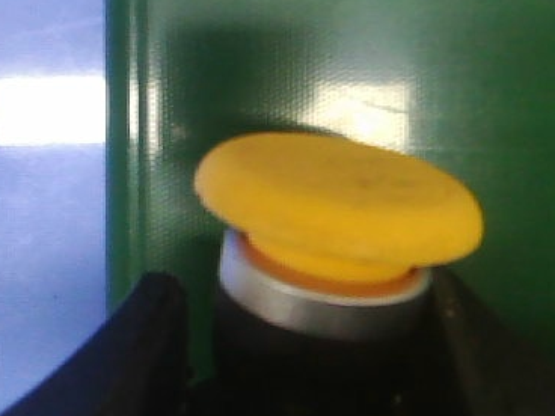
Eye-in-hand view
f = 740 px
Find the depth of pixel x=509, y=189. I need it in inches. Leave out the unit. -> 6.2
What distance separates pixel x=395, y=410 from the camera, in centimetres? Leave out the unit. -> 11.4
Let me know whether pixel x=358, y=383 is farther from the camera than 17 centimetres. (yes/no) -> no
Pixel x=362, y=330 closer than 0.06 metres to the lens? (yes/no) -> no
